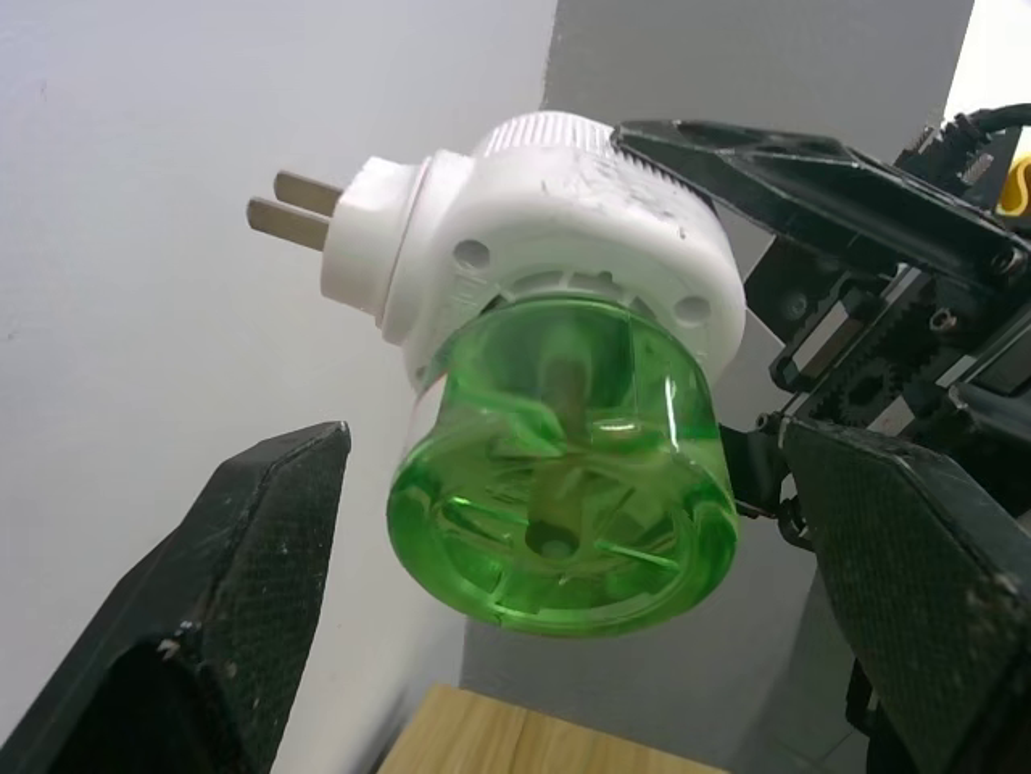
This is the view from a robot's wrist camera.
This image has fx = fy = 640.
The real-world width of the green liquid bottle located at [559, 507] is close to 5.0 cm.
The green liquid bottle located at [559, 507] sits 9.2 cm from the camera.
